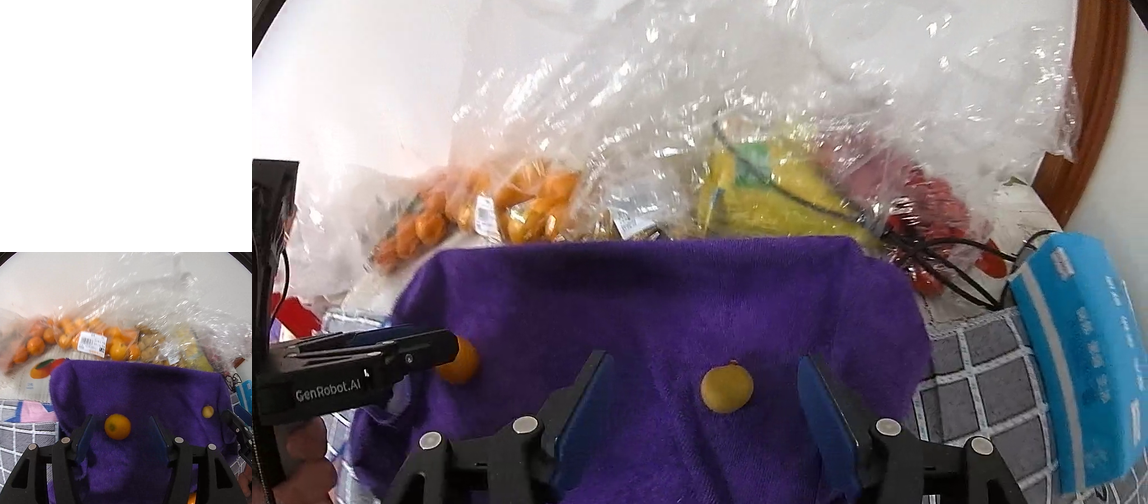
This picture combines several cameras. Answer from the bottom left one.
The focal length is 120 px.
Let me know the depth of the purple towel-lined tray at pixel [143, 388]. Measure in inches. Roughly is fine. 8 inches
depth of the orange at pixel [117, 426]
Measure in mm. 138 millimeters
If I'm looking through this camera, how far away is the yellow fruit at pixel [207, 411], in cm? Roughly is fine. 18 centimeters
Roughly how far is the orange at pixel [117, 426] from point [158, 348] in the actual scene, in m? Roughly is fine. 0.16 meters
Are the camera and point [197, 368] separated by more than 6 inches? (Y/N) Y
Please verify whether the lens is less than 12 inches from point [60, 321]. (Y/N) Y
